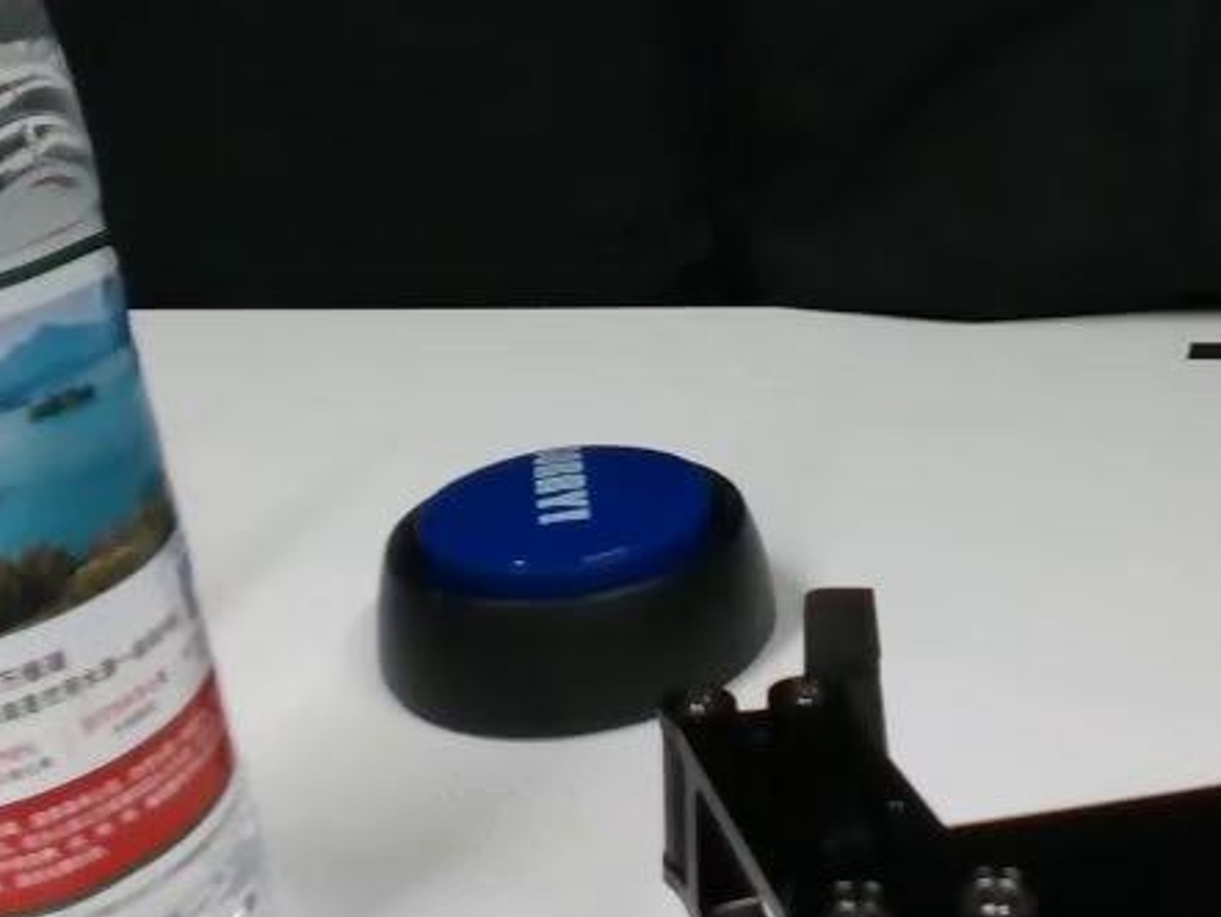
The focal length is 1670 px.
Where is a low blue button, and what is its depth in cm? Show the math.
Pixel: (573, 520)
Edge pixels: (417, 536), (712, 509)
Size in pixels = √((712 − 417)² + (536 − 509)²) = 296 px
Actual size ≈ 6.2 cm
Depth = focal length × actual size / size in pixels = 1670 × 6.2 / 296 = 35.0 cm
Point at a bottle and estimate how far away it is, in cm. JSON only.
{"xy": [75, 857], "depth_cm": 23.7}
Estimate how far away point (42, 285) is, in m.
0.219
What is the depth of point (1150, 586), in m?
0.379
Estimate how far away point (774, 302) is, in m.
0.604
